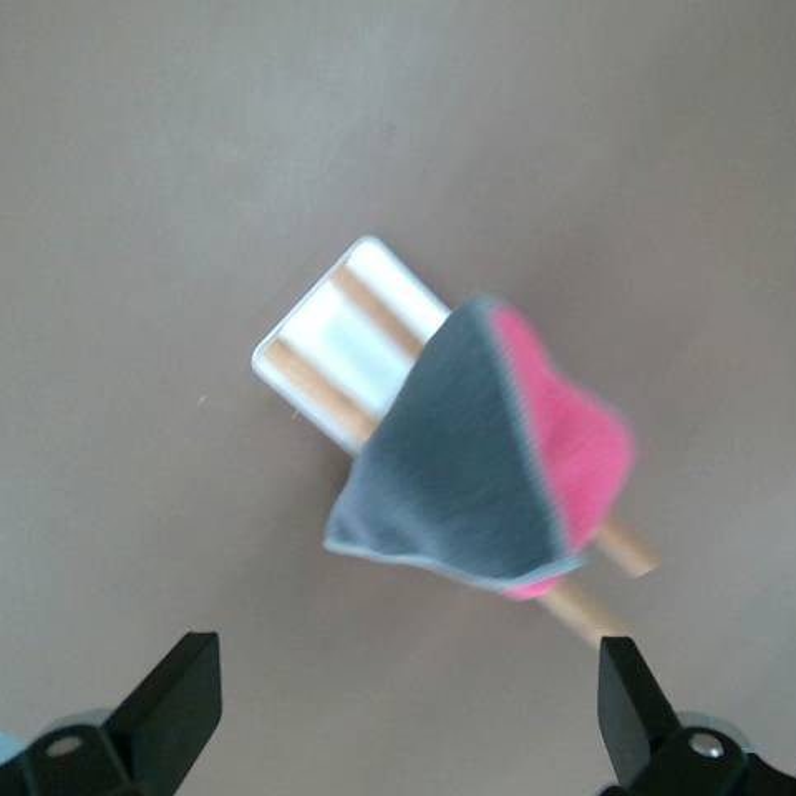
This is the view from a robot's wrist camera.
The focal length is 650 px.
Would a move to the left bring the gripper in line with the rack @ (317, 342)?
Yes.
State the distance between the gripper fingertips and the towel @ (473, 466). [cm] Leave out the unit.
14.1
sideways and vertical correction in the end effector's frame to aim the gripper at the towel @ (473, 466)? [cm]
1.9 right and 2.2 up
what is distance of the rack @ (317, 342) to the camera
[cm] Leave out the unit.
39.2
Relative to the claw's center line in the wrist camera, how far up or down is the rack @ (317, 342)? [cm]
8.0 up
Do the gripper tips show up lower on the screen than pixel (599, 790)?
No.
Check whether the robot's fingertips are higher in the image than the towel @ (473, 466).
No.
